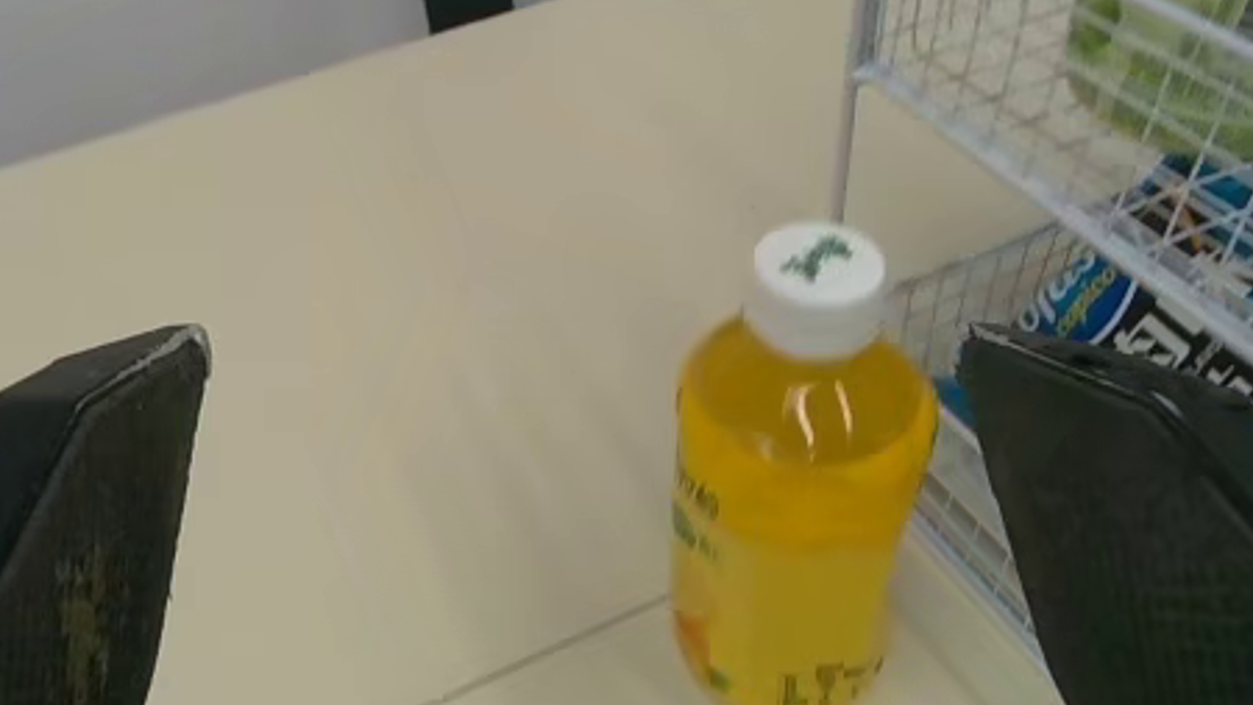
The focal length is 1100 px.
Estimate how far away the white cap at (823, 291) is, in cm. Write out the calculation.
True size ~ 2.8 cm
Edge pixels: (747, 291), (884, 291)
Size in the image = 884 - 747 = 137 px
Distance from the camera = focal length * true size / size in the image = 1100 * 2.8 / 137 = 22.5 cm
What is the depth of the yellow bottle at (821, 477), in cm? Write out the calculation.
True size ~ 5.4 cm
Edge pixels: (681, 444), (911, 498)
Size in the image = sqrt((911 - 681)**2 + (498 - 444)**2) = 236 px
Distance from the camera = focal length * true size / size in the image = 1100 * 5.4 / 236 = 25.2 cm
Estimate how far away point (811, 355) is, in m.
0.237
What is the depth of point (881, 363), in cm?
25.0
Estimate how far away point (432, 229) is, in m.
0.517
